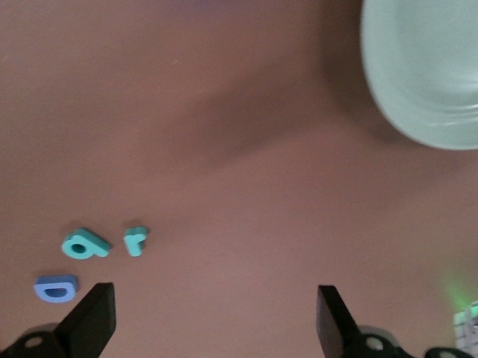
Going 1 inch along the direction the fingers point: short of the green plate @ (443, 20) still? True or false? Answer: True.
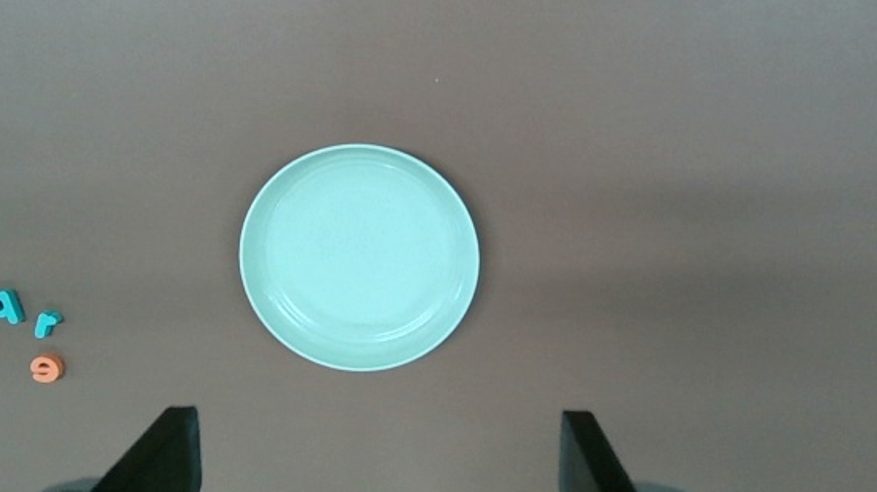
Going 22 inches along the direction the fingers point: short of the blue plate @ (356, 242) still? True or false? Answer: False.
